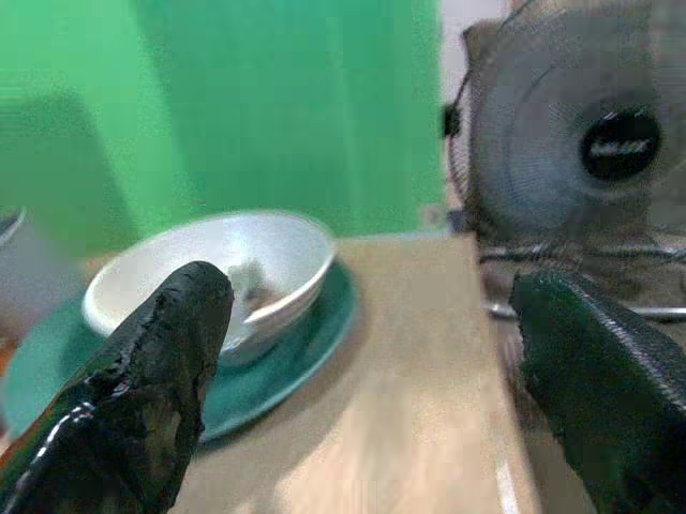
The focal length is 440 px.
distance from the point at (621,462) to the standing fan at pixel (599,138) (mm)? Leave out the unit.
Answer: 635
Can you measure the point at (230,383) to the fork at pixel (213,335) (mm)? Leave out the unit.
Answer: No fork in view
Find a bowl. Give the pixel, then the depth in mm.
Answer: (161,262), 322 millimetres
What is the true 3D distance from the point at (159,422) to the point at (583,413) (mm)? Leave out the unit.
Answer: 70
